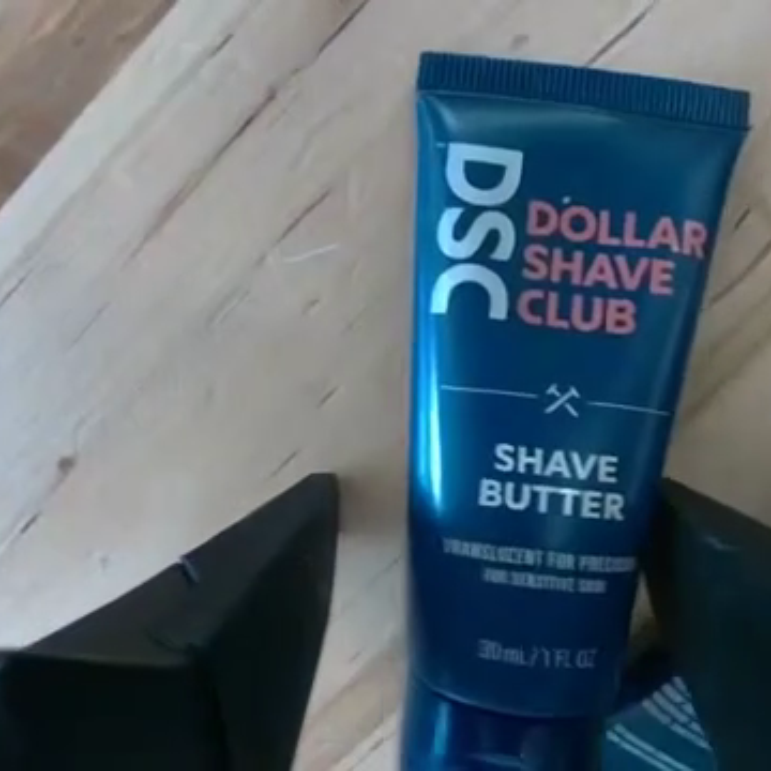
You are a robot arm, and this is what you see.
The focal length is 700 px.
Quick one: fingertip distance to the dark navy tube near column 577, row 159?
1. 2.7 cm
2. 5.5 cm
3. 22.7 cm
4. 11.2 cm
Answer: 2
